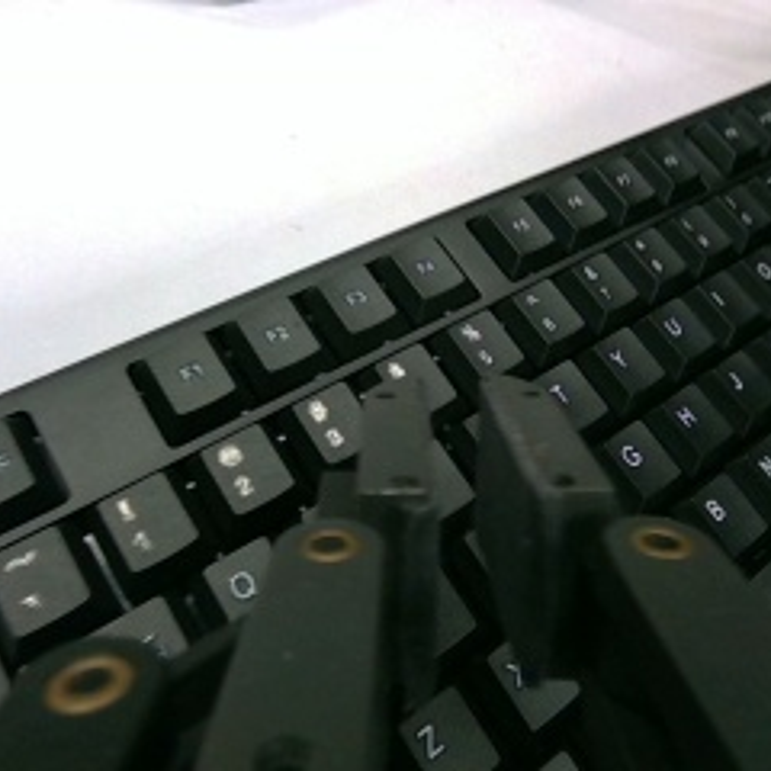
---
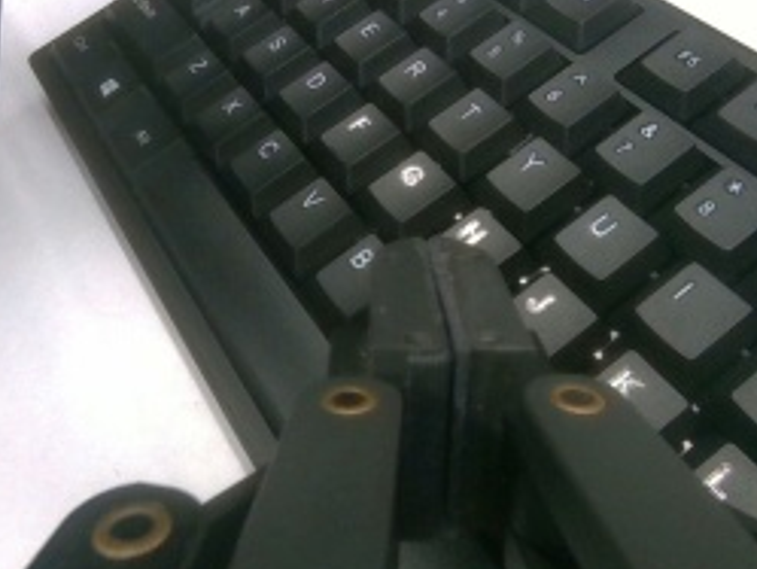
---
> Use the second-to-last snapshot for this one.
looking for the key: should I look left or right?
left
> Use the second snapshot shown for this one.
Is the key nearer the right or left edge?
right
